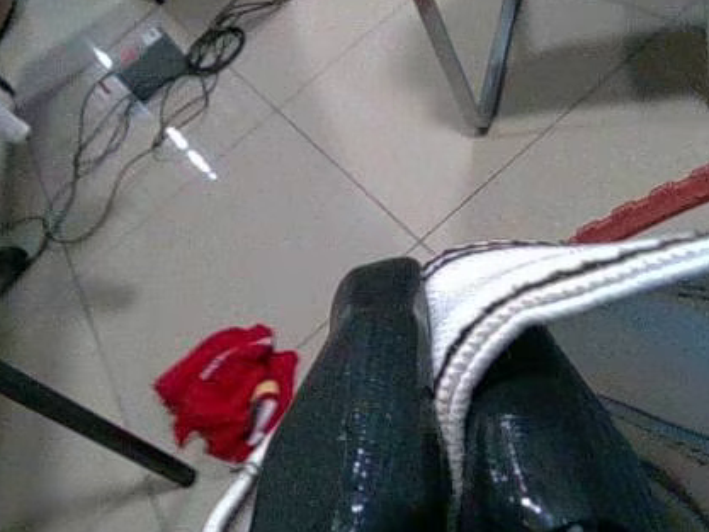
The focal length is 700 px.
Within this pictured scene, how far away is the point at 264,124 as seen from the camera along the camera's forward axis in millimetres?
1410

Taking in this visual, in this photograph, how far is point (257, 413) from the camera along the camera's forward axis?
98.6 cm

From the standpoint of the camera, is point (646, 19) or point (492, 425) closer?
point (492, 425)

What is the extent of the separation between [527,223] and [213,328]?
54.0cm

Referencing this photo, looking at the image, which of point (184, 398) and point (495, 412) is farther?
point (184, 398)

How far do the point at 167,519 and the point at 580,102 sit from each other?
878 millimetres

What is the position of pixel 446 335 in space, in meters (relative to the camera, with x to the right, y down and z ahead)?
(0.009, 0.007, 0.068)

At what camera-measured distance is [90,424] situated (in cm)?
85.4

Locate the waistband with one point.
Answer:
[636, 264]

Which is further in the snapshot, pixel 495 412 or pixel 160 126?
pixel 160 126

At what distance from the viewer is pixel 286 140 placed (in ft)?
4.432

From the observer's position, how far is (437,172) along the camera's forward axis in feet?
3.702

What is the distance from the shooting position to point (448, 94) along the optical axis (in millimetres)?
1219

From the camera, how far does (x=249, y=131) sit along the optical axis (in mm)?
1423

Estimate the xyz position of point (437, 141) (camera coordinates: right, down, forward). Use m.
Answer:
(0.142, -0.211, 1.165)

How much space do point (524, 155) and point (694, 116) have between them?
0.248m

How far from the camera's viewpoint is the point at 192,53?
1.687 meters

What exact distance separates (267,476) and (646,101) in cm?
108.7
